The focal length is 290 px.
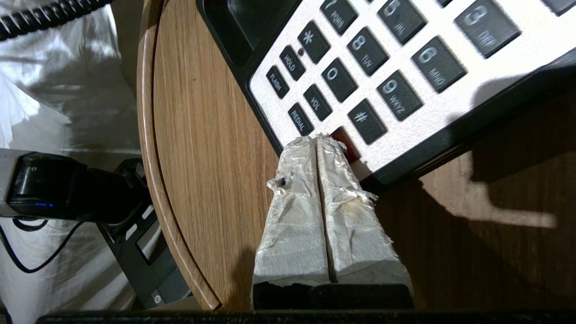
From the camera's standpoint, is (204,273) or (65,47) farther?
(65,47)

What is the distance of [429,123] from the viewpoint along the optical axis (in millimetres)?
93

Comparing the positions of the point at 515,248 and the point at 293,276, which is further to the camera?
the point at 515,248

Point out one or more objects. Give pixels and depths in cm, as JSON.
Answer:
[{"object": "keys", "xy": [368, 53], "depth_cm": 10.3}, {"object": "dark red button", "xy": [348, 143], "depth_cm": 11.7}]

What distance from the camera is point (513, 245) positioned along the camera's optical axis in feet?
0.382

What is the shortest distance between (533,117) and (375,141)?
59 mm

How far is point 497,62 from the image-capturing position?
0.256ft

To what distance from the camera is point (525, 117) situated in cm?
10.7

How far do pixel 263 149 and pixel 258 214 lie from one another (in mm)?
47

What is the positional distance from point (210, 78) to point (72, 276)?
2.476ft

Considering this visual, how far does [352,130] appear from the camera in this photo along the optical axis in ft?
0.377

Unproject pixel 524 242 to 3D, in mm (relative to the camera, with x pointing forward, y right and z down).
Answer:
(114, 95, 31)

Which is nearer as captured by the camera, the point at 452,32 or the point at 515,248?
the point at 452,32

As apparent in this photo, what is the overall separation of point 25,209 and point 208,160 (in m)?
0.304

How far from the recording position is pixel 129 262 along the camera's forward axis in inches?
19.14

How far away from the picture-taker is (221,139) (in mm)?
224

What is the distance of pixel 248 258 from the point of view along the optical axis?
21.8 cm

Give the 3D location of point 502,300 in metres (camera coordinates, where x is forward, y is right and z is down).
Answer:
(0.121, 0.092, 0.057)
